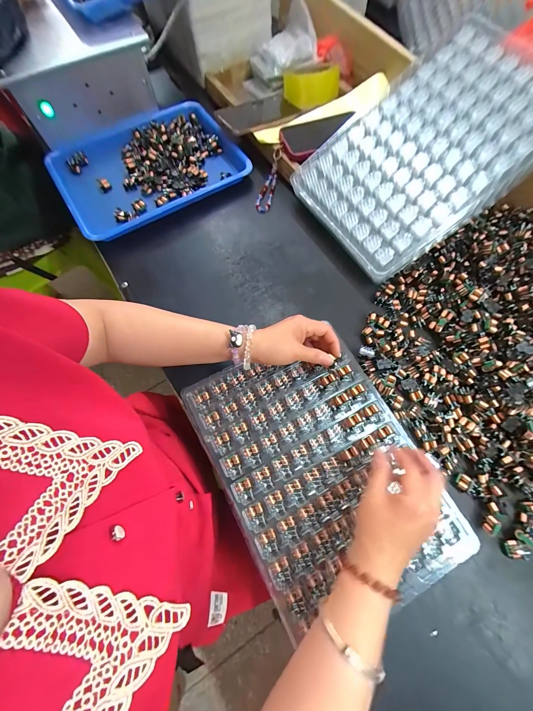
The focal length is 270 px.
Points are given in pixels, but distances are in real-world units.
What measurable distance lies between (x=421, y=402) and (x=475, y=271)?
23.8 cm

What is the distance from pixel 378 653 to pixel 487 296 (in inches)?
18.20

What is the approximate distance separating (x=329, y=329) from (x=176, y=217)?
37.6 centimetres

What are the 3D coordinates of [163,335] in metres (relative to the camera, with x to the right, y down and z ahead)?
(-0.124, -0.024, 0.325)

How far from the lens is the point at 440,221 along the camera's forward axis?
402mm

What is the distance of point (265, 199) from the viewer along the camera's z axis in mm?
514

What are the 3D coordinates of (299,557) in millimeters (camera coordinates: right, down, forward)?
(39, 237, 314)

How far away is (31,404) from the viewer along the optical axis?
0.606 feet

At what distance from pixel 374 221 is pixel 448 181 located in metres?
0.111

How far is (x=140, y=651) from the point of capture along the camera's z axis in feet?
0.559

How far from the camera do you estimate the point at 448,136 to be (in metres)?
0.402

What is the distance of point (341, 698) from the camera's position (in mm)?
207

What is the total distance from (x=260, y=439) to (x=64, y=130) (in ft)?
2.161

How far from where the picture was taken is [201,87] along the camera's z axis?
61.0 cm

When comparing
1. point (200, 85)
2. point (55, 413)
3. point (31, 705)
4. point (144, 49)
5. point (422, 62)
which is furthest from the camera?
point (200, 85)

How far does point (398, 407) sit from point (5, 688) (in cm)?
41.3

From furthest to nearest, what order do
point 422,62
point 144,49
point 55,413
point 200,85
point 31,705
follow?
1. point 200,85
2. point 144,49
3. point 422,62
4. point 55,413
5. point 31,705

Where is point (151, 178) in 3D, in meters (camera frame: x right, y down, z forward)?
(-0.215, -0.331, 0.500)

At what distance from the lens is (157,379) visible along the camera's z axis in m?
0.579

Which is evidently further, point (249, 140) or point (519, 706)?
point (249, 140)

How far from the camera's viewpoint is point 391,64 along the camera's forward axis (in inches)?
22.51

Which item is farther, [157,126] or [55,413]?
[157,126]

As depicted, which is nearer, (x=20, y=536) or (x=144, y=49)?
(x=20, y=536)
